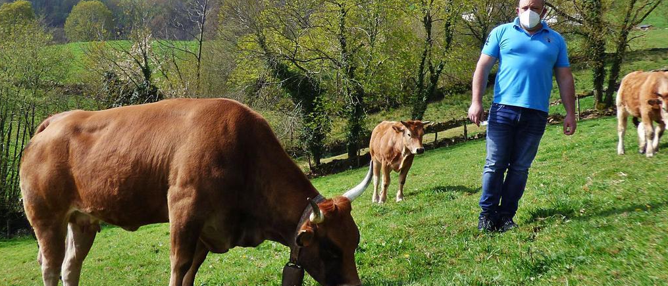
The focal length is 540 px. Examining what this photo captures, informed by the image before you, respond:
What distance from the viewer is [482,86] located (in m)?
6.43

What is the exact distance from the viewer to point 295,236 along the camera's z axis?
569cm

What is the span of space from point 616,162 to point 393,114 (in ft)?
110

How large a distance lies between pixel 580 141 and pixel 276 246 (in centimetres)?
1236

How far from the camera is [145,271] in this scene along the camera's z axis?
517 inches

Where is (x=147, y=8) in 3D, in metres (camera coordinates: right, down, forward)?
(-19.42, -13.99, 56.69)

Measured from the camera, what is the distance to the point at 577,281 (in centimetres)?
441

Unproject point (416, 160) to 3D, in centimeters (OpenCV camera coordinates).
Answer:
(444, 95, 2924)

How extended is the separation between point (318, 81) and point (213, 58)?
15.7m

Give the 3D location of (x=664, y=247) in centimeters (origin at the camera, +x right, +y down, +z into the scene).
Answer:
(294, 93, 487)

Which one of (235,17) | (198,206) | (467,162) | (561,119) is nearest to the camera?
(198,206)

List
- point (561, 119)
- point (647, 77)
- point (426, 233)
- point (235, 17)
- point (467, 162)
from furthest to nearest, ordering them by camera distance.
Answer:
point (235, 17) → point (561, 119) → point (467, 162) → point (647, 77) → point (426, 233)

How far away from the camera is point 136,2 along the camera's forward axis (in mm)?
56805

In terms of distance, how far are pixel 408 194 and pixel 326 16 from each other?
71.7 ft

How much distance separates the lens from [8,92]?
31.8 m

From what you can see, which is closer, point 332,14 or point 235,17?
point 332,14

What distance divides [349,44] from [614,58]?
53.5 ft

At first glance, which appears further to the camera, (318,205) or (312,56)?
(312,56)

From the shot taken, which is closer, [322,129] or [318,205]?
[318,205]

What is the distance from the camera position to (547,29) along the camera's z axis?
6.36 meters

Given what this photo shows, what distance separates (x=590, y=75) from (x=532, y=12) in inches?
1746

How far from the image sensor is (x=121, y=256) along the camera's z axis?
16101 millimetres

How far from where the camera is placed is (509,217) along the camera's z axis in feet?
22.1
